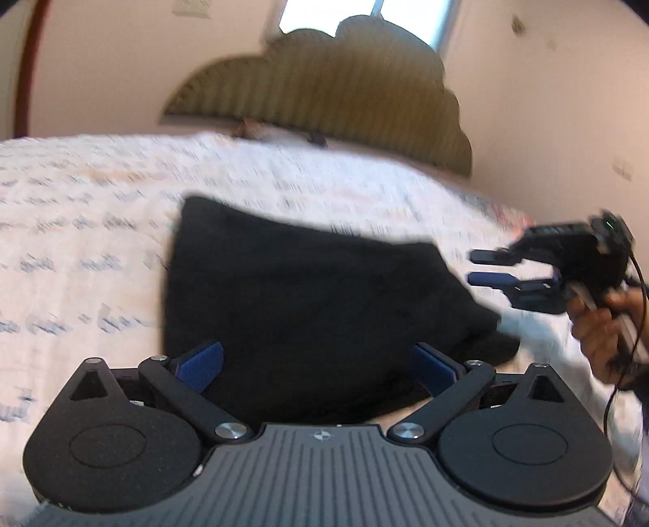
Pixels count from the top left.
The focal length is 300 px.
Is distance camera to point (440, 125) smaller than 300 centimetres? Yes.
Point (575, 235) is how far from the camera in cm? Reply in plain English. In this image, the depth of point (575, 235) is roughly 19 centimetres.
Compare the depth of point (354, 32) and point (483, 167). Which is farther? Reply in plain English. Checking point (354, 32) against point (483, 167), the farther from the camera turns out to be point (483, 167).
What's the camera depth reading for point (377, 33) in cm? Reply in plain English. The depth of point (377, 33) is 128 centimetres.
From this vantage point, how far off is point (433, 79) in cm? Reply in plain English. Point (433, 79) lies at roughly 158 centimetres from the camera.
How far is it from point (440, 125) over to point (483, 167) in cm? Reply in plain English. The estimated distance from point (483, 167) to point (440, 125) is 64 centimetres.
